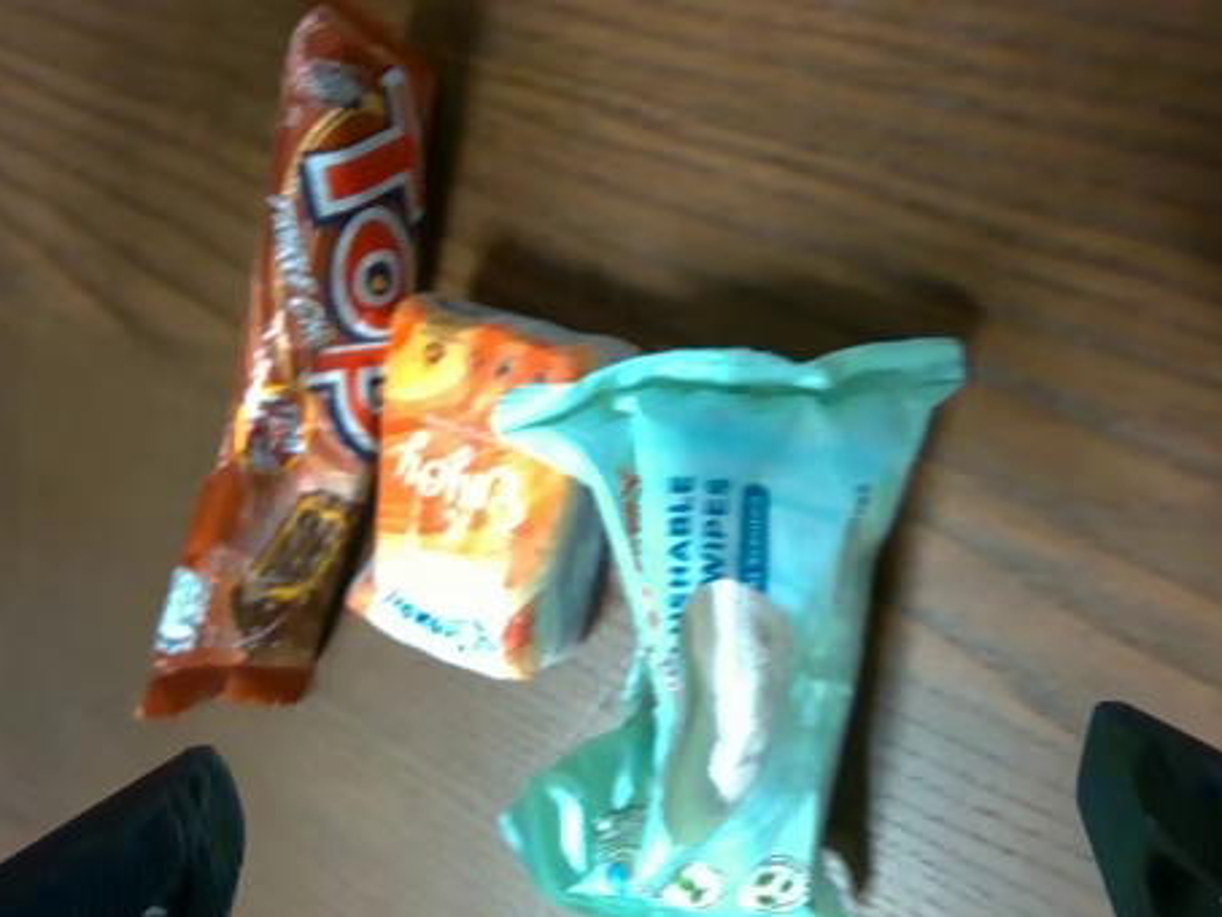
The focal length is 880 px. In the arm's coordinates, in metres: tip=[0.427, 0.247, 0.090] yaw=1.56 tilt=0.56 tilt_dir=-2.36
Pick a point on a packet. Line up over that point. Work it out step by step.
Packet: at (476, 581)
Where the gripper would land: (769, 679)
Gap right in the picture ≈ -0.065 m
Gap up in the picture ≈ 0.010 m
Picture right, in the arm's axes = (cos(yaw), sin(yaw)) = (cos(1.56), sin(1.56)) = (0.011, 1.000)
Picture up, in the arm's axes = (-sin(yaw), cos(yaw)) = (-1.000, 0.011)
Move = gap right × picture right + gap up × picture up = -0.065 × (0.011, 1.000) + 0.010 × (-1.000, 0.011) = (-0.011, -0.065) m
Goal = tip + move = (0.427, 0.247) + (-0.011, -0.065) = (0.416, 0.182) m
Length of the move = √((-0.011)² + (-0.065)²) = 0.066 m
Lined up before moving (within 0.02 m)? 0.066 ≥ 0.02, so no
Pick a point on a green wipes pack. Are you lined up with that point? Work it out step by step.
Green wipes pack: at (740, 449)
Where the gripper would land: (769, 679)
Gap right in the picture ≈ -0.006 m
Gap up in the picture ≈ 0.038 m
Picture right, in the arm's axes = (cos(yaw), sin(yaw)) = (cos(1.56), sin(1.56)) = (0.011, 1.000)
Picture up, in the arm's axes = (-sin(yaw), cos(yaw)) = (-1.000, 0.011)
Move = gap right × picture right + gap up × picture up = -0.006 × (0.011, 1.000) + 0.038 × (-1.000, 0.011) = (-0.038, -0.006) m
Goal = tip + move = (0.427, 0.247) + (-0.038, -0.006) = (0.389, 0.241) m
Length of the move = √((-0.038)² + (-0.006)²) = 0.038 m
Lined up (within 0.02 m)? 0.038 ≥ 0.02, so no
